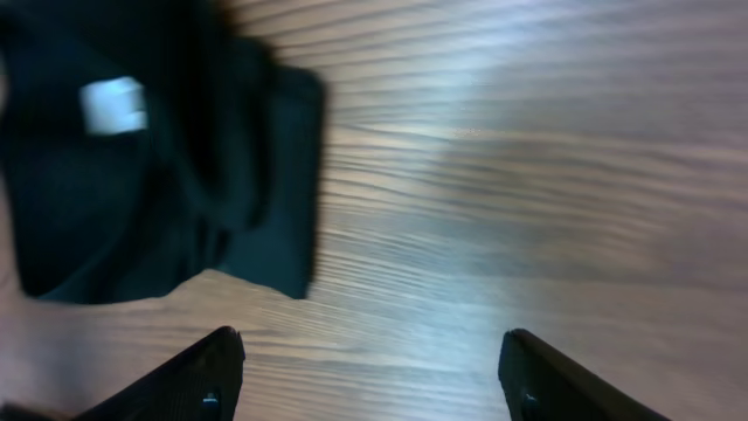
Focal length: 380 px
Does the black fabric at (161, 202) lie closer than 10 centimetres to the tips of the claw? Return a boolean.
false
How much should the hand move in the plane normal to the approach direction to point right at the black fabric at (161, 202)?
15.2 centimetres left; 3.8 centimetres down
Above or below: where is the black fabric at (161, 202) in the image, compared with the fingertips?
above
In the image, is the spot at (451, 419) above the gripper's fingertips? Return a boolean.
false
